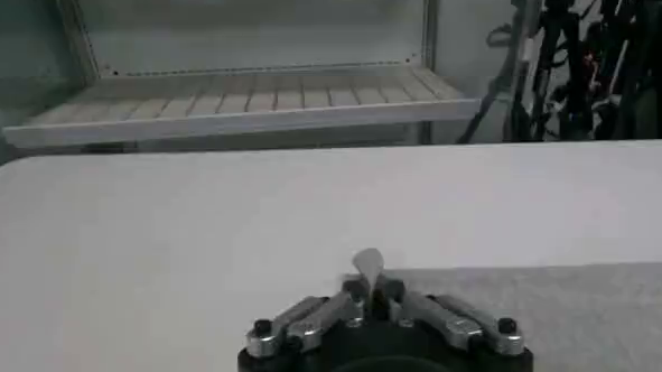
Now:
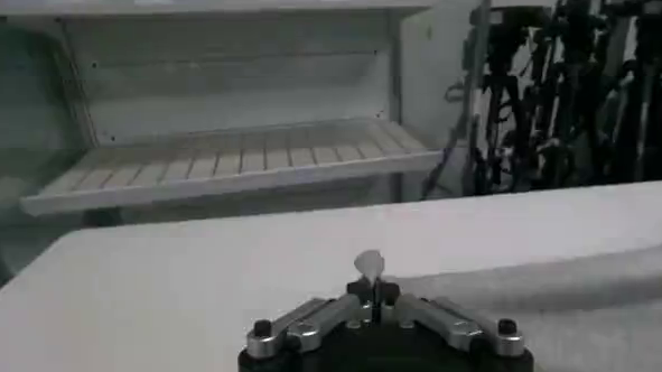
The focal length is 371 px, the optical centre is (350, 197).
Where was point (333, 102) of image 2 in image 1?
[358, 42]
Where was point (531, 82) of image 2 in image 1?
[599, 17]
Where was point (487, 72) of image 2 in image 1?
[544, 8]
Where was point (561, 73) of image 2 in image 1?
[635, 13]
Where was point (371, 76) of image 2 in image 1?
[403, 13]
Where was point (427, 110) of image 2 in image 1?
[465, 55]
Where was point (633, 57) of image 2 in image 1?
out of view
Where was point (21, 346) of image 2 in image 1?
out of view
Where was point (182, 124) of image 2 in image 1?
[190, 61]
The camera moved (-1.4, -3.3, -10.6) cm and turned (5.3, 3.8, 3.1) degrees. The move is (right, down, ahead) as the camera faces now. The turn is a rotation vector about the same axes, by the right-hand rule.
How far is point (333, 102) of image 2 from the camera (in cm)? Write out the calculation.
In image 1: (358, 42)
Lens distortion: small
With the camera's turn undone = (358, 42) rotated by (-5.3, -3.8, -3.1) degrees = (326, 81)
Parallax in y = 81 - 102 = -21 px
Pixels from centre = 81 - 197 = -116 px
Depth = (focal length × move down - pixels from centre × move ahead) / parallax = (371 × (-3.3) - (-116) × (-10.6)) / (-21) = (-1224.3 - 1229.6) / (-21) = -2453.9 / (-21) = 116.9 cm
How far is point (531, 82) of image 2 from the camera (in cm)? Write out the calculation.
In image 1: (599, 17)
Lens distortion: small
With the camera's turn undone = (599, 17) rotated by (-5.3, -3.8, -3.1) degrees = (548, 52)
Parallax in y = 52 - 82 = -30 px
Pixels from centre = 52 - 197 = -145 px
Depth = (focal length × move down - pixels from centre × move ahead) / parallax = (371 × (-3.3) - (-145) × (-10.6)) / (-30) = (-1224.3 - 1537) / (-30) = -2761.3 / (-30) = 92.0 cm
